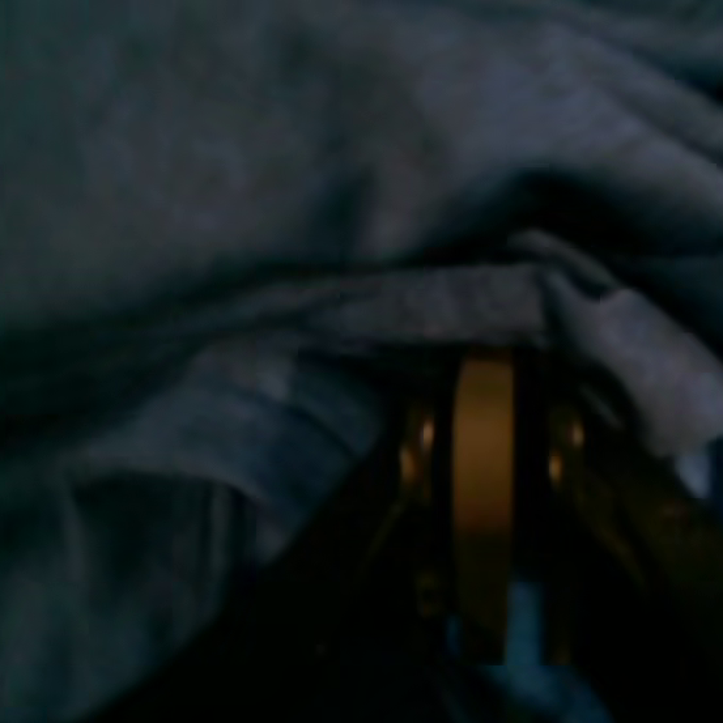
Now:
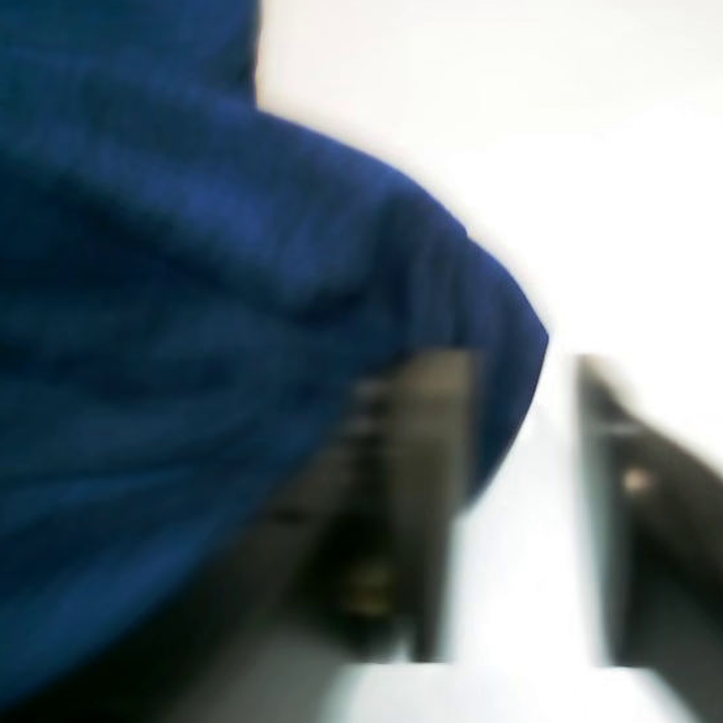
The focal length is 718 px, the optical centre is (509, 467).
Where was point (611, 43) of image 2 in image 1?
out of view
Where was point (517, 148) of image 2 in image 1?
out of view
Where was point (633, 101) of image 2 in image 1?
out of view
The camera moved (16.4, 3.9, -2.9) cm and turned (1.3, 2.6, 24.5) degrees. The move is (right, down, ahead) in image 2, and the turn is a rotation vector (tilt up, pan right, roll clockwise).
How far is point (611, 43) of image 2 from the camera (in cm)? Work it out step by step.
Same point in image 1: out of view, so can't triangulate
Estimated depth: about 15.6 cm
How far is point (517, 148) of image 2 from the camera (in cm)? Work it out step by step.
Same point in image 1: out of view, so can't triangulate
Estimated depth: about 15.7 cm
